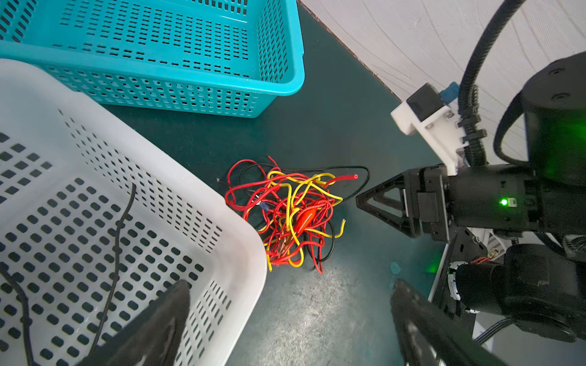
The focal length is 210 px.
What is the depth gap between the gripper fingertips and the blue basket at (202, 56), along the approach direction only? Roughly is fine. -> Around 12 in
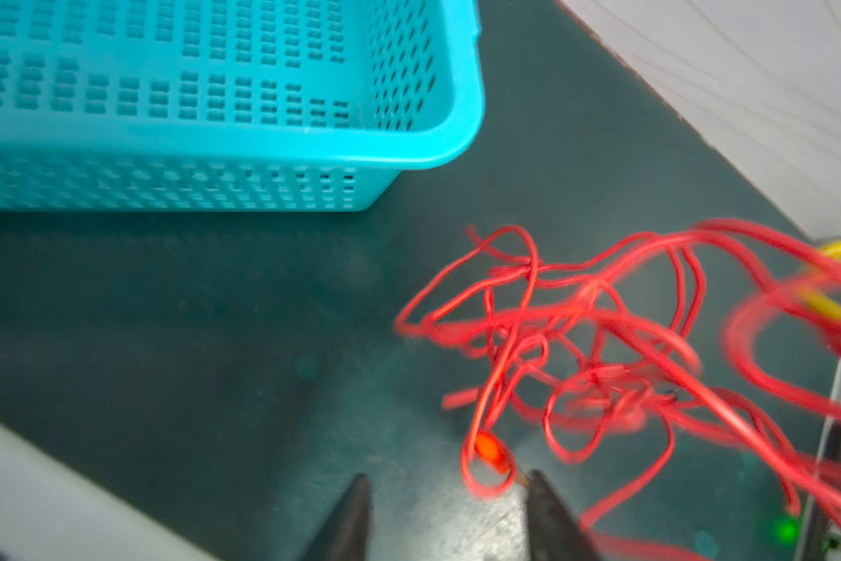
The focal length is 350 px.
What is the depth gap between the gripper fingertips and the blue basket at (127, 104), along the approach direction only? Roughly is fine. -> Around 7 in
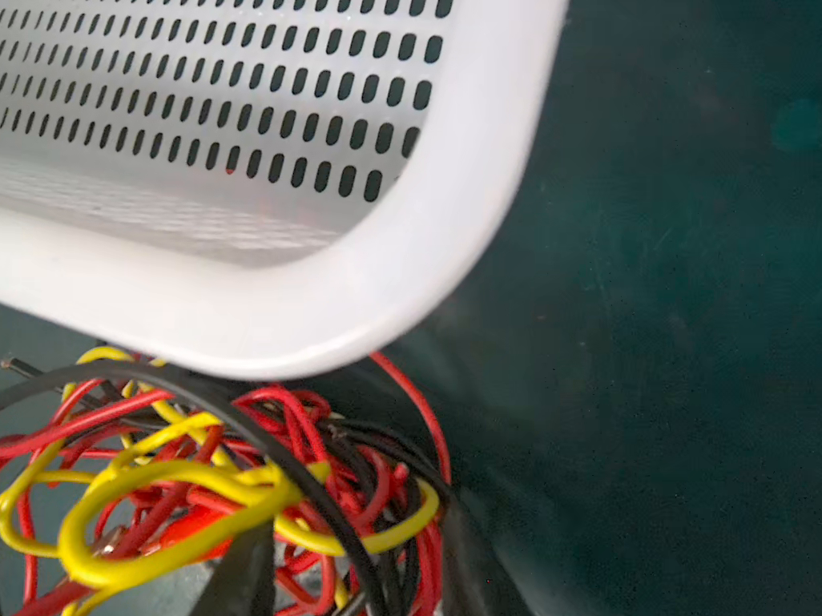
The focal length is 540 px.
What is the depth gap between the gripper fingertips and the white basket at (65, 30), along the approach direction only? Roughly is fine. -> Around 8 in
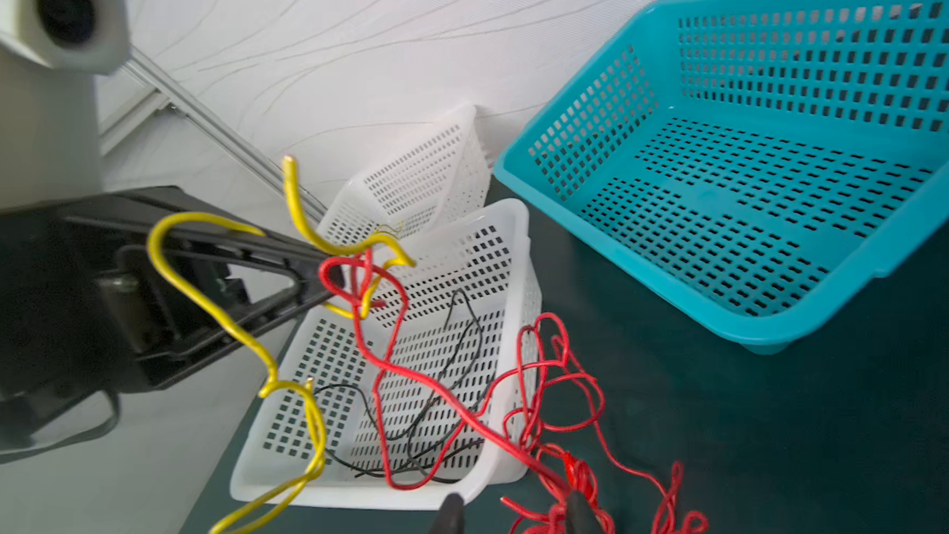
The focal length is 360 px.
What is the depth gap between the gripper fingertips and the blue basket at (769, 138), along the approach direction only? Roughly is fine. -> Around 14 in
